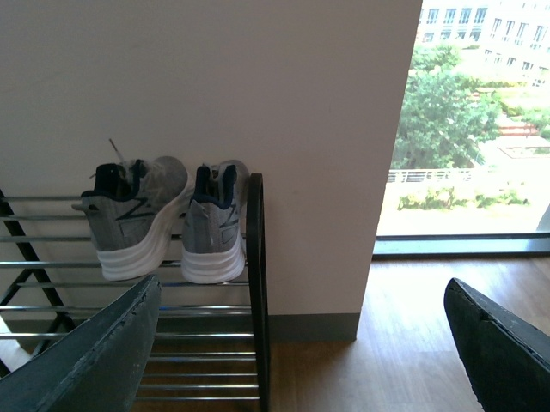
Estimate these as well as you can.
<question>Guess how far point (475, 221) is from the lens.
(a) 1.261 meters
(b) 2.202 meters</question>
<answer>a</answer>
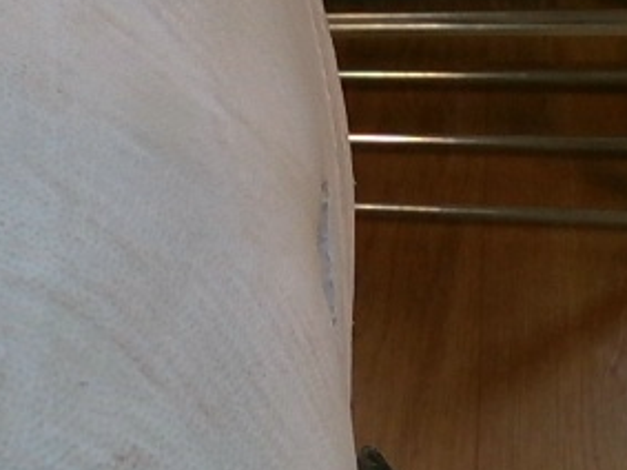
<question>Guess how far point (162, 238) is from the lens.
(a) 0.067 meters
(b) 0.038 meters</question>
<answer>a</answer>
